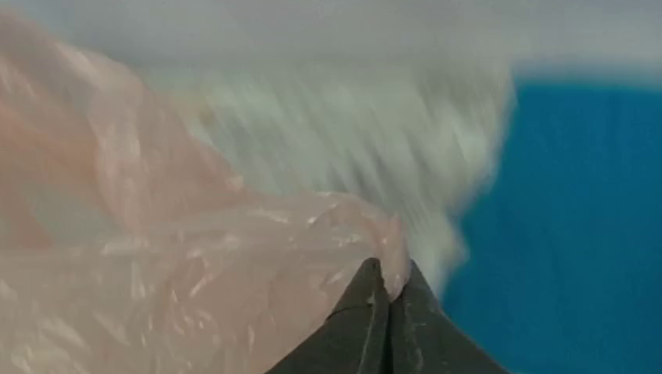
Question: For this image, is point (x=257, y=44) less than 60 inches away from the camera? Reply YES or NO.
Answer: YES

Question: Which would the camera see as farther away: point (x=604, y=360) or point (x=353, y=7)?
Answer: point (x=353, y=7)

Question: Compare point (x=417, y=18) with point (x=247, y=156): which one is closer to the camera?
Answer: point (x=417, y=18)

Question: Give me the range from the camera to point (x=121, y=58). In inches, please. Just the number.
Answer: 28.9

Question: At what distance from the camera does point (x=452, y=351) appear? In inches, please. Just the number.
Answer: 3.6

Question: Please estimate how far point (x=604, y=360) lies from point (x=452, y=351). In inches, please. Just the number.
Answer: 13.5

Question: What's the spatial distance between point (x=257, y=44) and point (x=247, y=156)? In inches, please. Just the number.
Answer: 4.0

